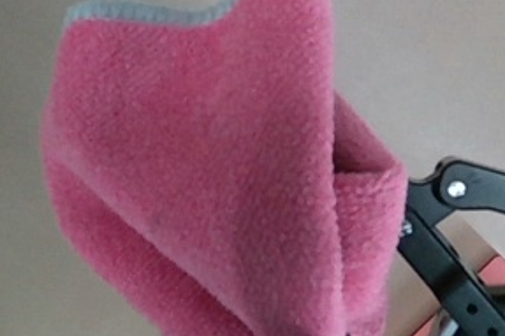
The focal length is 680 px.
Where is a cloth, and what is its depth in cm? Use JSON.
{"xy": [220, 185], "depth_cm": 13.6}
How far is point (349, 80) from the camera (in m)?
0.703
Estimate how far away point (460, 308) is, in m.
0.195
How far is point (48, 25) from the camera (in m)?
0.514
